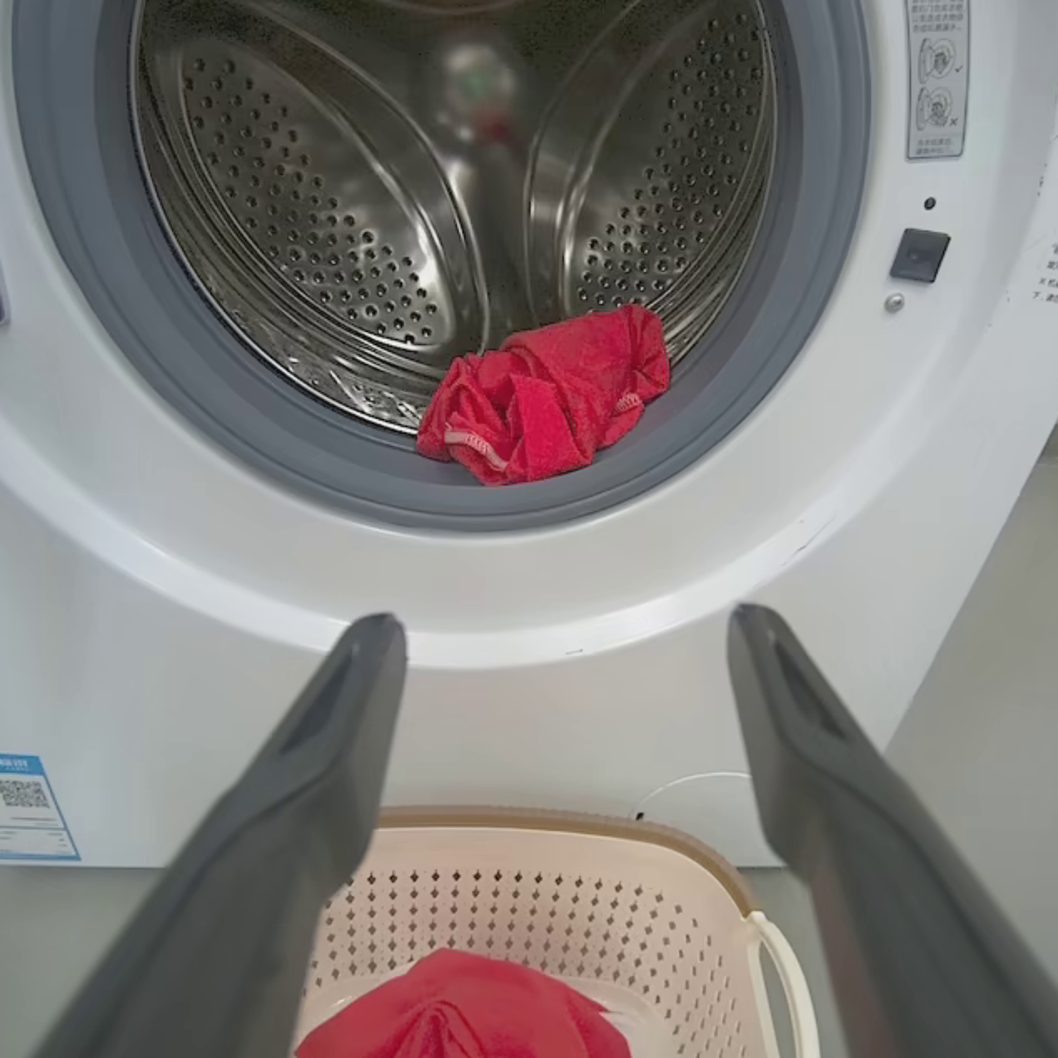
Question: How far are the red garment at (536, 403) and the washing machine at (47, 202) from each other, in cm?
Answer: Just about 22 cm.

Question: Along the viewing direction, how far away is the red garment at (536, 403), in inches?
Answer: Somewhere near 16 in.

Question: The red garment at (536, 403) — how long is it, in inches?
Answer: Best guess, 5 in.

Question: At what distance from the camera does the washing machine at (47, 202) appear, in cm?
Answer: The washing machine at (47, 202) sits about 30 cm away.

